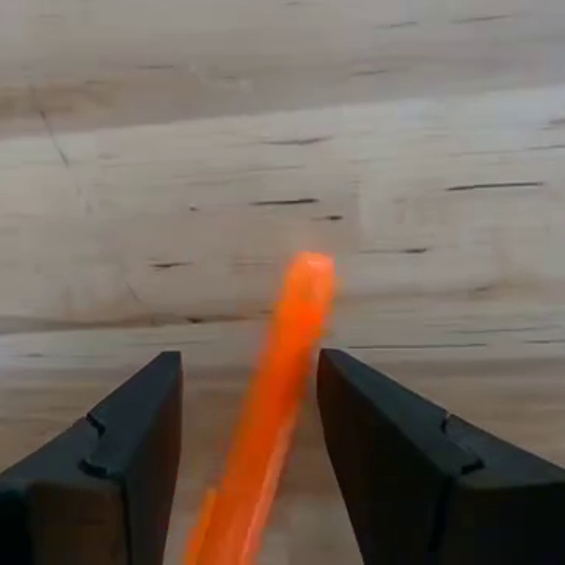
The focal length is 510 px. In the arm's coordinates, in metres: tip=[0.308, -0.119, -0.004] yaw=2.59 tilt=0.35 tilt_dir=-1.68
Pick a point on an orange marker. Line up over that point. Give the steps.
Orange marker: pixel (275, 377)
Where the gripper would land: (259, 364)
Gap right in the picture ≈ 0.004 m
Gap up in the picture ≈ -0.002 m
Picture right, in the arm's axes = (cos(yaw), sin(yaw)) = (cos(2.59), sin(2.59)) = (-0.852, 0.524)
Picture up, in the arm's axes = (-sin(yaw), cos(yaw)) = (-0.524, -0.852)
Move = gap right · picture right + gap up · picture up = 0.004 · (-0.852, 0.524) + (-0.002) · (-0.524, -0.852) = (-0.002, 0.004) m
New position = tip + move = (0.308, -0.119) + (-0.002, 0.004) = (0.306, -0.115) m
Length of the move = √((-0.002)² + 0.004²) = 0.004 m
Lined up to begin with (within 0.02 m)? 0.004 < 0.02, so yes
